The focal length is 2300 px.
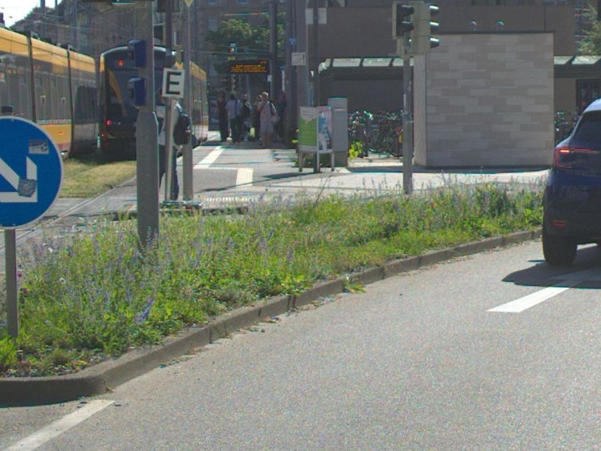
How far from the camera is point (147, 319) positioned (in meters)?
13.3

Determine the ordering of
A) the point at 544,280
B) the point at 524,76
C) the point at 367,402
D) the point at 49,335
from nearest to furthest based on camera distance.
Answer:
1. the point at 367,402
2. the point at 49,335
3. the point at 544,280
4. the point at 524,76

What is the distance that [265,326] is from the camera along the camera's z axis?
15139mm

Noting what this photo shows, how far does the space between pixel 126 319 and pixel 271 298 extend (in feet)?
10.8

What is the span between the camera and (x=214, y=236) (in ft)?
62.7

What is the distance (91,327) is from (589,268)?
29.0 ft

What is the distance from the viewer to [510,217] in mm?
24262

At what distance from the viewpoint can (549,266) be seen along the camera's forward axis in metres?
20.8

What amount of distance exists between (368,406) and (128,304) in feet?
7.89

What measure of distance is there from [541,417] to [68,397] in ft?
8.04

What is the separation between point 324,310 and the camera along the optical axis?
1653 centimetres

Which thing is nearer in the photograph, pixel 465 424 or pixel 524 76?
pixel 465 424

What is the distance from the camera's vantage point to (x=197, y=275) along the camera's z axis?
16.4 m

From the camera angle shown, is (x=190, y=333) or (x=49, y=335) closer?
(x=49, y=335)

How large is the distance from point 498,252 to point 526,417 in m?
10.9

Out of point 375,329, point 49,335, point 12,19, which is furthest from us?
point 12,19

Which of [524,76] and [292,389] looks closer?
[292,389]

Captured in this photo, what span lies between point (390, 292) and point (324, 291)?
1.29 m

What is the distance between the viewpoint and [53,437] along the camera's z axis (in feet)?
34.8

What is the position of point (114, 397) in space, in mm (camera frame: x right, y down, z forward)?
(-956, 878, 11870)

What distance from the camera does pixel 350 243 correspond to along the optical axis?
19.7 metres

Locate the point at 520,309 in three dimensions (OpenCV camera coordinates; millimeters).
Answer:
(1618, 614, 16865)

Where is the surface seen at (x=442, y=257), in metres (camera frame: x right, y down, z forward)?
(1.27, 0.28, 20.58)
